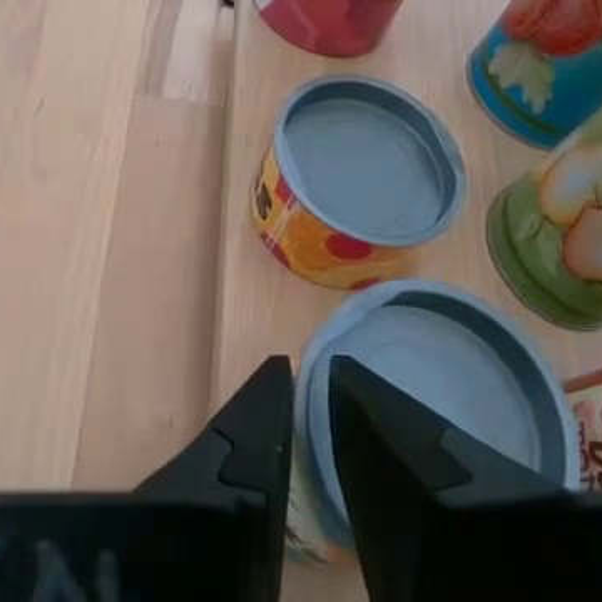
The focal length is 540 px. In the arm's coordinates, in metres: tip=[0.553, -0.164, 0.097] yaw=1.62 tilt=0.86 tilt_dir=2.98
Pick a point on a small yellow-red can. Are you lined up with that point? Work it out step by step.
Small yellow-red can: pixel (358, 184)
Spot straight below the gripper: (313, 394)
Gap right in the image ≈ 0.025 m
Gap up in the image ≈ 0.076 m
Image right, in the arm's axes = (cos(yaw), sin(yaw)) = (cos(1.62), sin(1.62)) = (-0.049, 0.999)
Image up, in the arm's axes = (-sin(yaw), cos(yaw)) = (-0.999, -0.049)
Move = gap right × image right + gap up × image up = 0.025 × (-0.049, 0.999) + 0.076 × (-0.999, -0.049) = (-0.077, 0.021) m
Target = tip + move = (0.553, -0.164) + (-0.077, 0.021) = (0.476, -0.143) m
Distance to move = √((-0.077)² + 0.021²) = 0.080 m
Lined up (within 0.02 m)? 0.080 ≥ 0.02, so no
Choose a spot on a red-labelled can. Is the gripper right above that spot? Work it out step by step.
Red-labelled can: pixel (336, 27)
Spot straight below the gripper: (313, 394)
Gap right in the image ≈ 0.027 m
Gap up in the image ≈ 0.162 m
Image right, in the arm's axes = (cos(yaw), sin(yaw)) = (cos(1.62), sin(1.62)) = (-0.049, 0.999)
Image up, in the arm's axes = (-sin(yaw), cos(yaw)) = (-0.999, -0.049)
Move = gap right × image right + gap up × image up = 0.027 × (-0.049, 0.999) + 0.162 × (-0.999, -0.049) = (-0.163, 0.019) m
Target = tip + move = (0.553, -0.164) + (-0.163, 0.019) = (0.390, -0.145) m
Distance to move = √((-0.163)² + 0.019²) = 0.164 m
Lined up (within 0.02 m)? 0.164 ≥ 0.02, so no
